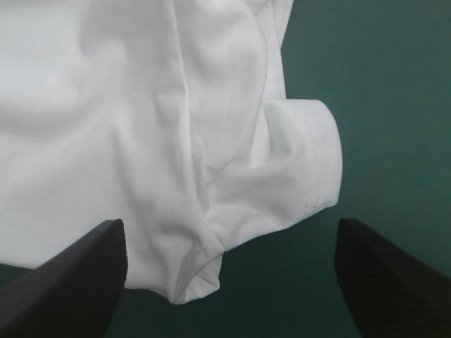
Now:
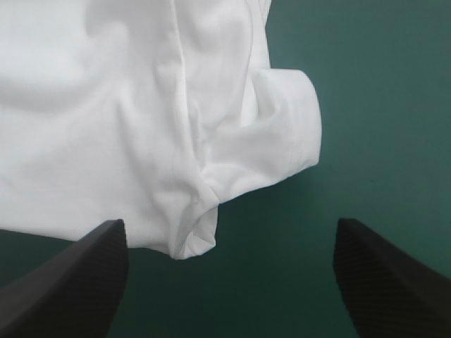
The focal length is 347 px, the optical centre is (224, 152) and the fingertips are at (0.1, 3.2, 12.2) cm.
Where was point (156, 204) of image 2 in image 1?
[155, 248]
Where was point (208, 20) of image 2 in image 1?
[215, 48]
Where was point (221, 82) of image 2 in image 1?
[230, 117]
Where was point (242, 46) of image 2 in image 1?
[254, 78]
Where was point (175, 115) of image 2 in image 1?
[177, 150]
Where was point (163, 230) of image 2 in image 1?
[162, 276]
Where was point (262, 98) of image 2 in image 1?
[276, 134]
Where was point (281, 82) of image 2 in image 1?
[298, 117]
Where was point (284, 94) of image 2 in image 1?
[300, 130]
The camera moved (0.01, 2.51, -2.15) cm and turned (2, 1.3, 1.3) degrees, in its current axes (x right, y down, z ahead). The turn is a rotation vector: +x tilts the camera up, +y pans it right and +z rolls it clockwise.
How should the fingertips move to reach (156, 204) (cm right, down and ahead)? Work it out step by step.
Same point in image 1: (155, 248)
Lens distortion: small
Without the rotation = (155, 248) rotated by (-2, -1.3, -1.3) degrees = (148, 263)
Disparity in y = 263 - 204 = 59 px
Pixels from centre = 263 - 152 = 111 px
Depth = (focal length × move down - pixels from centre × move ahead) / disparity = (347 × 2.51 - 111 × (-2.15)) / 59 = (870.97 - (-238.65)) / 59 = 1109.62 / 59 = 18.8 cm
Right of the camera = (x - centre x) × depth / focal length = (156 - 224) × 18.8 / 347 = -3.7 cm
Down from the camera = (y - centre y) × depth / focal length = (204 - 152) × 18.8 / 347 = 2.8 cm
Offset = (right, down, depth) - fingertips = (-3.7, 2.8, 18.8) - (0.1, 3.2, 12.2) = (-3.8, -0.4, 6.6) cm
Is that point where the fingertips would close? no
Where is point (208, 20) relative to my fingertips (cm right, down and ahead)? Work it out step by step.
Same point in image 1: (215, 48)
Lens distortion: small
Without the rotation = (215, 48) rotated by (-2, -1.3, -1.3) degrees = (205, 61)
Disparity in y = 61 - 20 = 41 px
Pixels from centre = 61 - 152 = -91 px
Depth = (focal length × move down - pixels from centre × move ahead) / disparity = (347 × 2.51 - (-91) × (-2.15)) / 41 = (870.97 - 195.65) / 41 = 675.32 / 41 = 16.5 cm
Right of the camera = (x - centre x) × depth / focal length = (208 - 224) × 16.5 / 347 = -0.8 cm
Down from the camera = (y - centre y) × depth / focal length = (20 - 152) × 16.5 / 347 = -6.3 cm
Offset = (right, down, depth) - fingertips = (-0.8, -6.3, 16.5) - (0.1, 3.2, 12.2) = (-0.9, -9.5, 4.3) cm
Is that point where the fingertips would close? no
